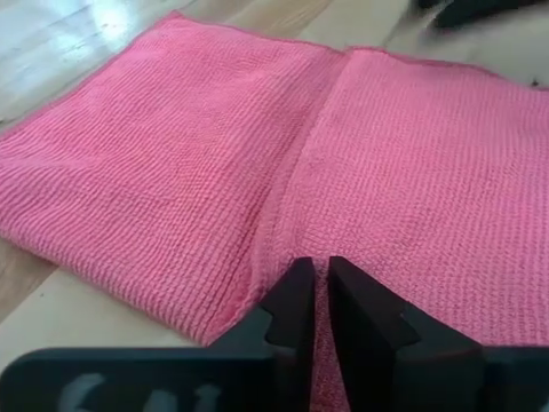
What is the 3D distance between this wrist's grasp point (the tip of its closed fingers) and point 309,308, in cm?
3.4

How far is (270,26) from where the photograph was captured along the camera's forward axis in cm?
19.9

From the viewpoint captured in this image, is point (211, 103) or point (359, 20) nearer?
point (211, 103)

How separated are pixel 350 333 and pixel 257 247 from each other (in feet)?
0.143

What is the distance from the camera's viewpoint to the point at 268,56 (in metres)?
0.180

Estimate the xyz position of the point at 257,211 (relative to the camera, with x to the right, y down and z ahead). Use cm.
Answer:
(-0.6, 0.2, 12.7)

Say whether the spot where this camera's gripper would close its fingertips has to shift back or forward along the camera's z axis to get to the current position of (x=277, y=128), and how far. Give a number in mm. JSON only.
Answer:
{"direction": "forward", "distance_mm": 40}

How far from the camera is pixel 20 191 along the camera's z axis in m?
0.128

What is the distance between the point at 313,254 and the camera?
0.111 metres

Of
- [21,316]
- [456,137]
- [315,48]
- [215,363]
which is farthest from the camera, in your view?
[315,48]

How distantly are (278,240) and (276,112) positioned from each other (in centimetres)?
6.4

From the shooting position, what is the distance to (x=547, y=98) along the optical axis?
0.147m

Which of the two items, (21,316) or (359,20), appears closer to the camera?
(21,316)

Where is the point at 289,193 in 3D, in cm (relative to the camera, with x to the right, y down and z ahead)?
(0.5, -0.4, 12.3)

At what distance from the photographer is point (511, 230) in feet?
0.369

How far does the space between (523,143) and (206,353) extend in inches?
5.72

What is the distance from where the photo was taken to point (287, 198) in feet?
0.400

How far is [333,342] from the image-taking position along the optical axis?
0.097m

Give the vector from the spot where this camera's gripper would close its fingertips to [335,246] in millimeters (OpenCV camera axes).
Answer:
(6, -8, 3)

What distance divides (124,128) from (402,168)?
11.0 cm

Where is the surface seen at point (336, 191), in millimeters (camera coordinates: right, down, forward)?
(21, -5, 124)

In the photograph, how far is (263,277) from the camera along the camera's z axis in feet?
0.353

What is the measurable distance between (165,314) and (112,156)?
0.069 metres

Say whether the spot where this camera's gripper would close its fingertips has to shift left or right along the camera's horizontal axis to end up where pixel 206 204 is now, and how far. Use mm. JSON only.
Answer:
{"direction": "left", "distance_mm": 36}

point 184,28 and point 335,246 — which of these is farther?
point 184,28

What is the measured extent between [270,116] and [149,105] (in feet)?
0.175

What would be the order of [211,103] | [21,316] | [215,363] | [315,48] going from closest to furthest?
[215,363] → [21,316] → [211,103] → [315,48]
